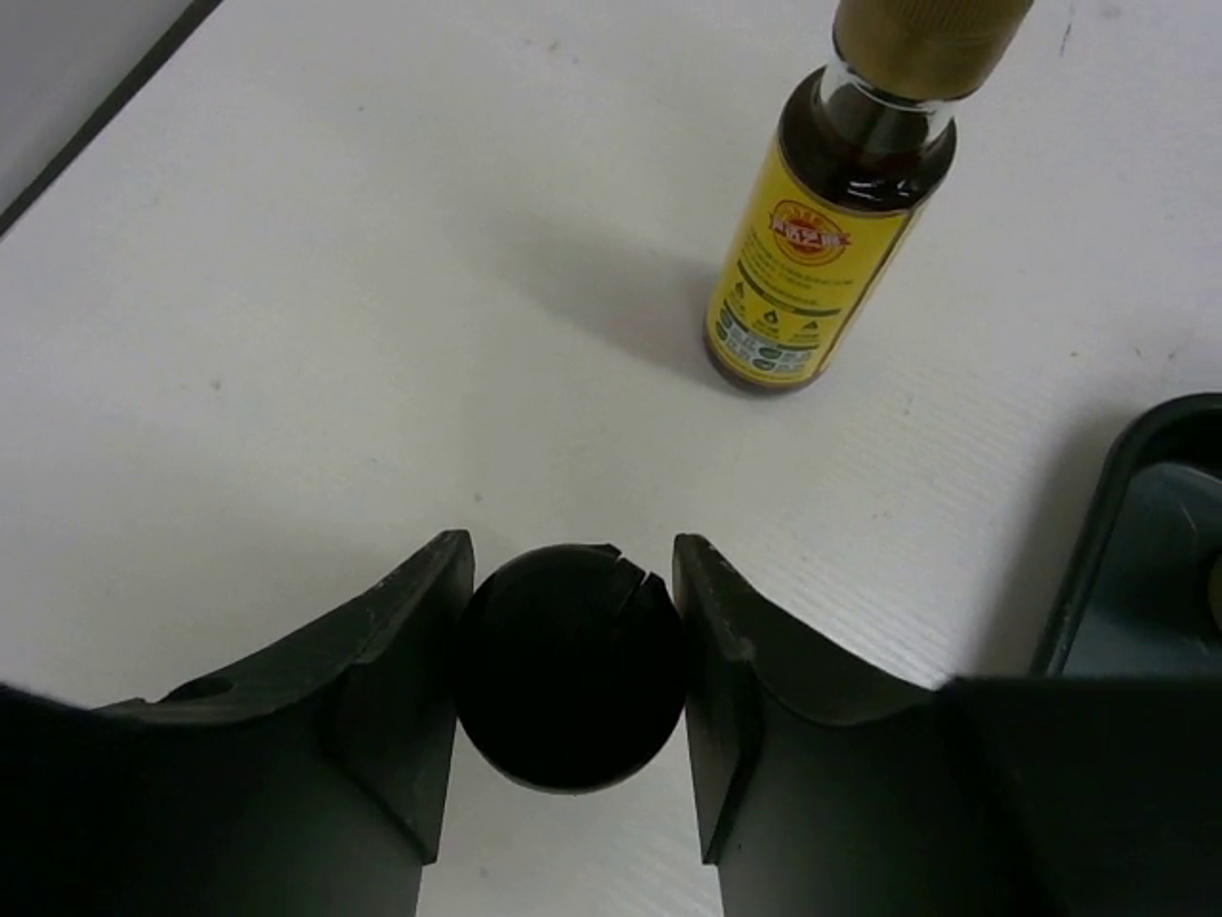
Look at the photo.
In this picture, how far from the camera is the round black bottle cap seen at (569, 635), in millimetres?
~116 millimetres
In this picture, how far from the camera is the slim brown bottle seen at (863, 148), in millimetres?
~142 millimetres
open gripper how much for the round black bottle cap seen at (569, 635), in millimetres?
~36 millimetres
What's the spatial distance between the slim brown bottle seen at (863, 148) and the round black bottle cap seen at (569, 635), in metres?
~0.107 metres
